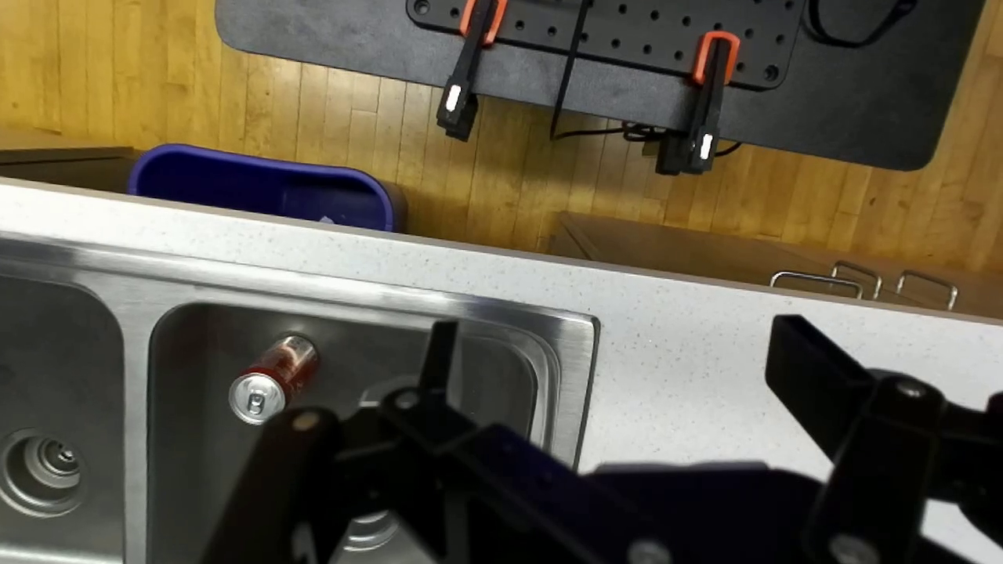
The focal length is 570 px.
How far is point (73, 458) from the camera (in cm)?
72.2
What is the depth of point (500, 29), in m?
0.448
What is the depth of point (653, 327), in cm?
52.1
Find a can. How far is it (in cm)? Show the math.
Position in the image: (282, 371)
Opposite edges: (237, 416), (310, 343)
Apparent size = sqrt((310 - 237)**2 + (416 - 343)**2) = 103 px
Actual size ~ 10.8 cm
Depth = focal length * actual size / apparent size = 570 * 10.8 / 103 = 59.8 cm
